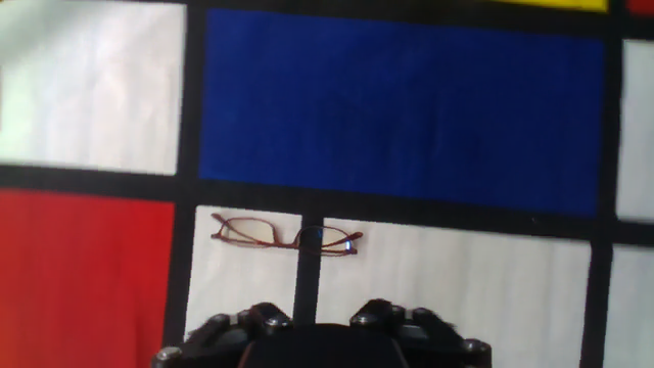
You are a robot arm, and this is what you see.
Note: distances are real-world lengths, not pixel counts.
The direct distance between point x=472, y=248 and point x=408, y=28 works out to 21 cm.
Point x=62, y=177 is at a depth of 43 cm.
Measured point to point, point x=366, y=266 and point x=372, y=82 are 17 cm apart.
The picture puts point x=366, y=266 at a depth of 43 cm.
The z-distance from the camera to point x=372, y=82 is 43 cm.
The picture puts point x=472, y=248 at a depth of 42 cm.
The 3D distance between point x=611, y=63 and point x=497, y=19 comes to 11 cm.
